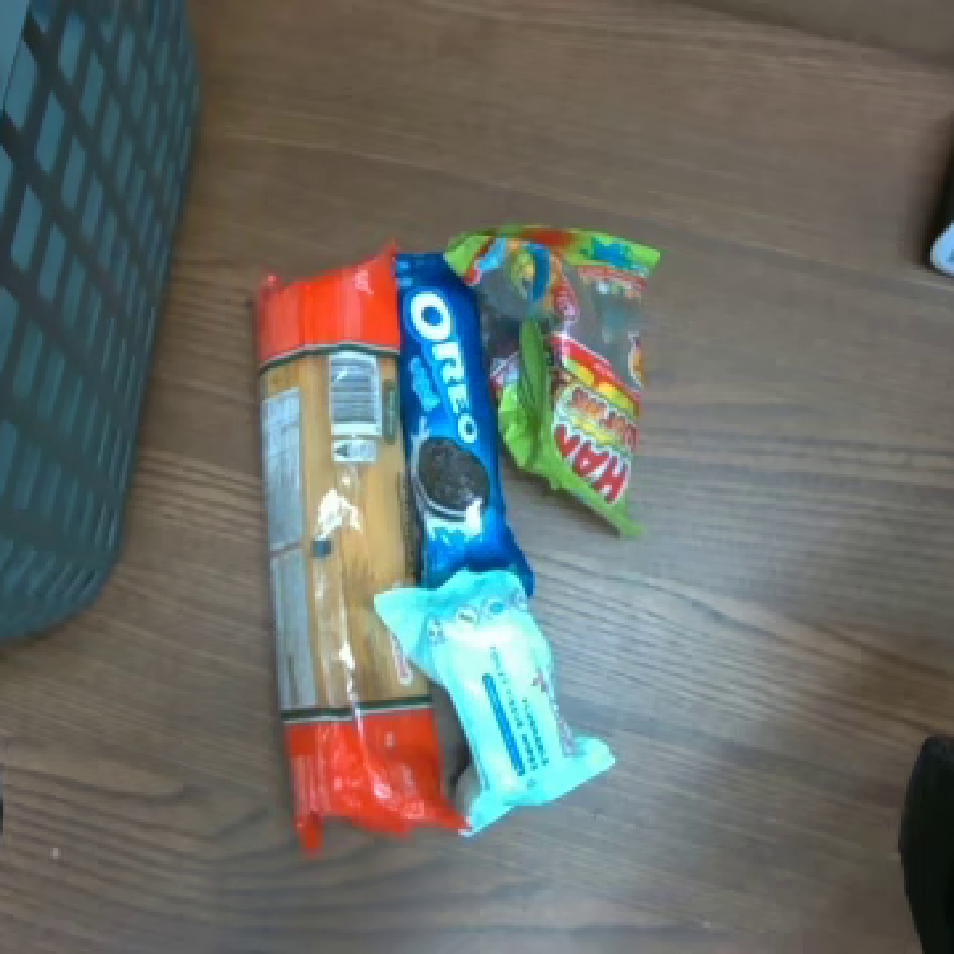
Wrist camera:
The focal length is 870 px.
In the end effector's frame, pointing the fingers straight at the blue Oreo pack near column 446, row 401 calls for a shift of 3 mm to the right and 89 mm down.
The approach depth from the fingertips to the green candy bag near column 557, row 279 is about 357 mm.
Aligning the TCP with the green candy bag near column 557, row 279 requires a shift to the right.
